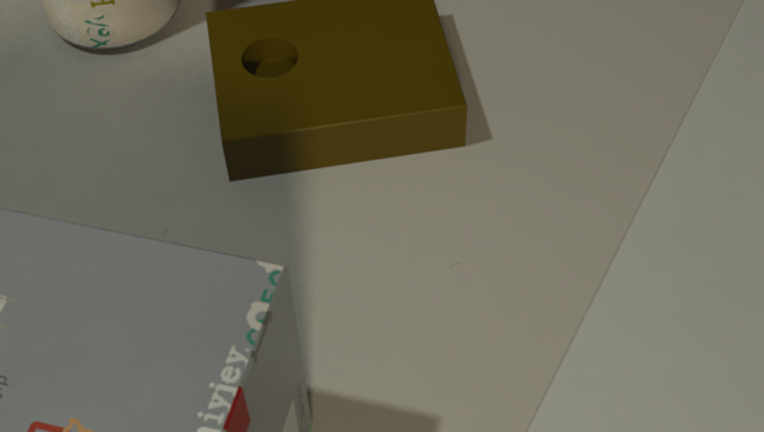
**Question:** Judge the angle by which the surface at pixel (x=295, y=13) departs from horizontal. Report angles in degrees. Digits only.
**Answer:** 0

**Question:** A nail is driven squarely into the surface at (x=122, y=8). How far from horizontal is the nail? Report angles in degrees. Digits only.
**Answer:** 0

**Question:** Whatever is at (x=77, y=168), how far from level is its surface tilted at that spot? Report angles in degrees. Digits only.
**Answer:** 0

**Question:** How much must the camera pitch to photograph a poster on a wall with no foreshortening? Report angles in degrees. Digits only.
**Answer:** 52

